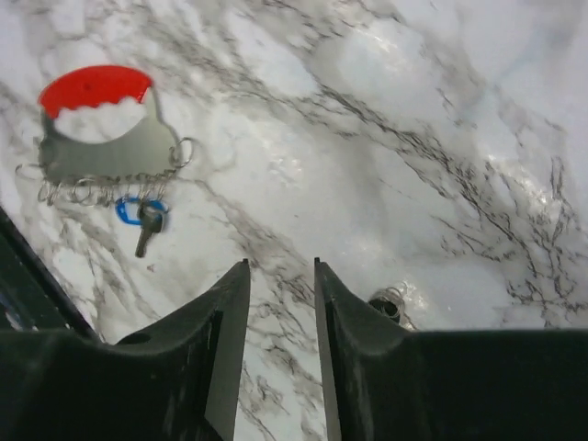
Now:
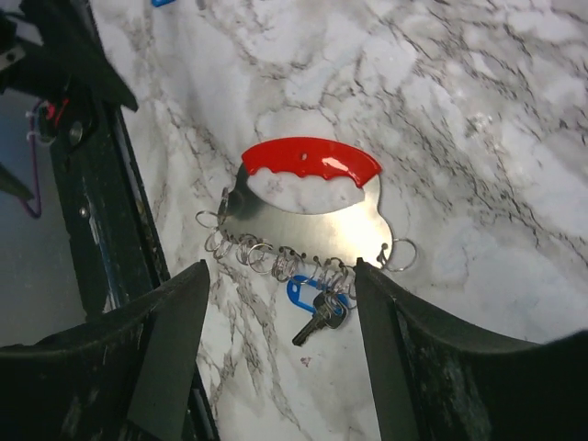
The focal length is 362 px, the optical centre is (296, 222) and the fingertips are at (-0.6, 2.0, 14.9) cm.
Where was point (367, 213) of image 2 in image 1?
[153, 124]
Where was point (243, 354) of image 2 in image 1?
[105, 281]
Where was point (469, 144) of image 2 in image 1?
[208, 38]
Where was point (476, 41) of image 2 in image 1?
out of view
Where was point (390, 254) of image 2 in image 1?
[178, 155]
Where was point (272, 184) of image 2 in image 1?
[75, 121]
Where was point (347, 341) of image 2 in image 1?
[174, 239]
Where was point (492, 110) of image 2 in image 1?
[215, 2]
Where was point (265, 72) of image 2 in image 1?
[30, 7]
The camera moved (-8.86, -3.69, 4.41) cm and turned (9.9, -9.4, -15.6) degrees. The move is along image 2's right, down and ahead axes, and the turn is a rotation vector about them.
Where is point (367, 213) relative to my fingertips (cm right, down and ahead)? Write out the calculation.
Match in image 1: (153, 124)
Lens distortion: small
Corrected for the turn = (153, 124) rotated by (-9.9, 9.4, 15.6) degrees = (242, 167)
Shift in x = 242 - 367 = -125 px
Pixels from centre = 242 - 296 = -54 px
Depth = (focal length * move right - pixels from centre * move ahead) / shift = (362 * (-8.86) - (-54) * 4.41) / (-125) = (-3207.32 - (-238.14)) / (-125) = -2969.18 / (-125) = 23.8 cm
Right of the camera = (x - centre x) * depth / focal length = (367 - 296) * 23.8 / 362 = 4.7 cm
Down from the camera = (y - centre y) * depth / focal length = (213 - 222) * 23.8 / 362 = -0.6 cm
From the fingertips = (right, down, depth) - fingertips = (4.7, -0.6, 23.8) - (-0.6, 2.0, 14.9) = (5.3, -2.6, 8.9) cm
Would the fingertips close on that exact spot? no
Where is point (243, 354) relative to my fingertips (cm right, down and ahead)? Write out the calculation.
Match in image 1: (105, 281)
Lens distortion: small
Corrected for the turn = (105, 281) rotated by (-9.9, 9.4, 15.6) degrees = (154, 296)
Shift in x = 154 - 243 = -89 px
Pixels from centre = 154 - 296 = -142 px
Depth = (focal length * move right - pixels from centre * move ahead) / shift = (362 * (-8.86) - (-142) * 4.41) / (-89) = (-3207.32 - (-626.22)) / (-89) = -2581.1 / (-89) = 29.0 cm
Right of the camera = (x - centre x) * depth / focal length = (243 - 296) * 29.0 / 362 = -4.2 cm
Down from the camera = (y - centre y) * depth / focal length = (354 - 222) * 29.0 / 362 = 10.6 cm
From the fingertips = (right, down, depth) - fingertips = (-4.2, 10.6, 29.0) - (-0.6, 2.0, 14.9) = (-3.6, 8.6, 14.1) cm
Would the fingertips close on that exact spot? no
